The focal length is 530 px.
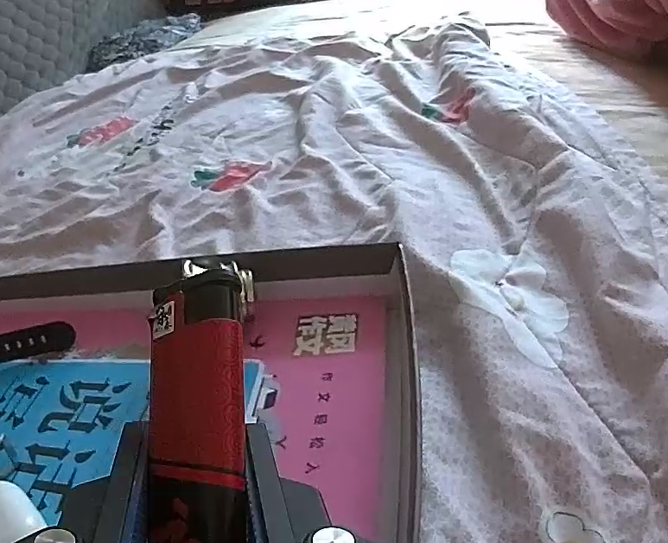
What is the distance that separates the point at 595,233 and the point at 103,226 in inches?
14.10

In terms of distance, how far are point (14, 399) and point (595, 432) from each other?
28.2 cm

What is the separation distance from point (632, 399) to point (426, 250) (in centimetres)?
14.6

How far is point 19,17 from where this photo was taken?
3.249 feet

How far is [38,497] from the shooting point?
183 millimetres

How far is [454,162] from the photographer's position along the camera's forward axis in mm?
428

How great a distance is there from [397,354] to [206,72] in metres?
0.668

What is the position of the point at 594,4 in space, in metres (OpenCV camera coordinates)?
(0.418, -0.394, 0.669)

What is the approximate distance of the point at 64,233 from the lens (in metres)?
0.403

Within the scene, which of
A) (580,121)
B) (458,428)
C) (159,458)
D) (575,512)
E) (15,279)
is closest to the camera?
(159,458)

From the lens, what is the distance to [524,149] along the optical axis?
1.297 ft

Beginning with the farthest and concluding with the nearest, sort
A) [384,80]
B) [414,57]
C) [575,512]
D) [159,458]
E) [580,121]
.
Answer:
[414,57], [384,80], [580,121], [575,512], [159,458]

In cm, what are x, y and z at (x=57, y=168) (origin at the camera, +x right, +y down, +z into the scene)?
(-31.1, -12.4, 54.6)

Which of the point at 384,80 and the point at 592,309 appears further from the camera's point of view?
the point at 384,80

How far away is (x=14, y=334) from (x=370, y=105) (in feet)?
1.402

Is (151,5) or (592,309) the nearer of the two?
(592,309)

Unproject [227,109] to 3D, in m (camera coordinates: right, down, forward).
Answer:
(-0.119, -0.192, 0.603)

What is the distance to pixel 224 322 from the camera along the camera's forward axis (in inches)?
4.30

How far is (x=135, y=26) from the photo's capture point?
57.78 inches

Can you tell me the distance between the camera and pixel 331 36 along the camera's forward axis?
928 mm

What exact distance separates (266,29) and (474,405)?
1.226m

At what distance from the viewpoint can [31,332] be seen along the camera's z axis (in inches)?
10.50

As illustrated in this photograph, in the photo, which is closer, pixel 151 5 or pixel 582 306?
pixel 582 306
